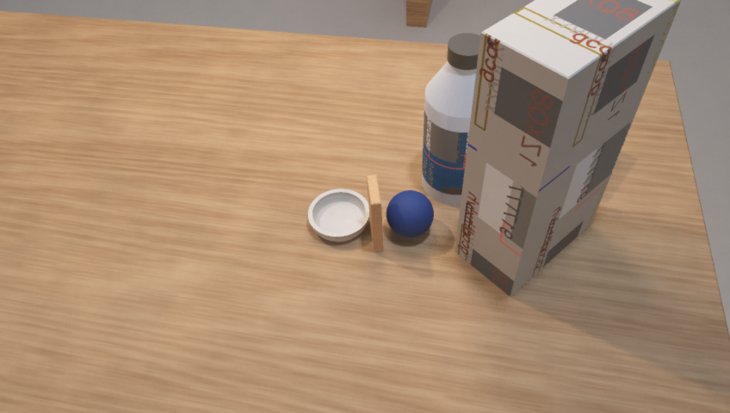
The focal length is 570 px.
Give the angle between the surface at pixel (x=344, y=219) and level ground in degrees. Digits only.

0

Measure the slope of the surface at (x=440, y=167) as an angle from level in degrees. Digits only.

90

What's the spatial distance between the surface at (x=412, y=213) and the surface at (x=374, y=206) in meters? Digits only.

0.043

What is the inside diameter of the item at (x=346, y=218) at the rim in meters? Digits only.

0.048

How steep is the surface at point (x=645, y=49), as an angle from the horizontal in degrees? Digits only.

90

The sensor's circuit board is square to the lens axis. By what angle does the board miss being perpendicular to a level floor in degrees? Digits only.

50

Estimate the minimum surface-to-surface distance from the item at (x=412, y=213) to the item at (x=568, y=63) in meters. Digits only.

0.026

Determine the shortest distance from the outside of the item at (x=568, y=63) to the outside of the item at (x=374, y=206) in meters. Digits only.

0.062

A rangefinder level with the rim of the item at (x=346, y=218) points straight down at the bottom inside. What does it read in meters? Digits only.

0.010

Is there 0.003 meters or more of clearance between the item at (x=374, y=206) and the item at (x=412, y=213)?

Yes

